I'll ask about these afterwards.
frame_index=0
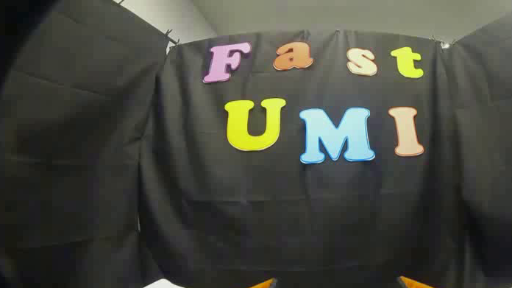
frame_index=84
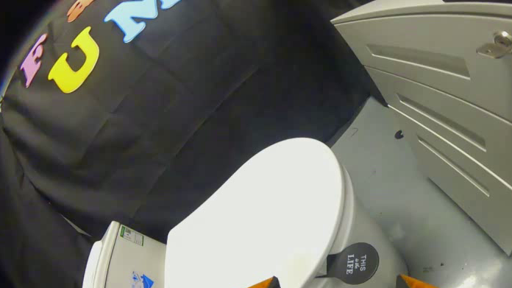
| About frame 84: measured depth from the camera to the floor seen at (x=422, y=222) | 47.7 centimeters. |
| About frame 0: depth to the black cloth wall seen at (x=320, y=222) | 100.7 centimeters. |
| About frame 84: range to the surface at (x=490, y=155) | 17.1 centimeters. |
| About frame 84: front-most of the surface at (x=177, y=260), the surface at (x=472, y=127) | The surface at (x=472, y=127). |
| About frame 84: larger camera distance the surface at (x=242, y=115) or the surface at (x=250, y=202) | The surface at (x=242, y=115). |
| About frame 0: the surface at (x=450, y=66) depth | 109.3 centimeters. |
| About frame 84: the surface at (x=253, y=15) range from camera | 92.8 centimeters. |
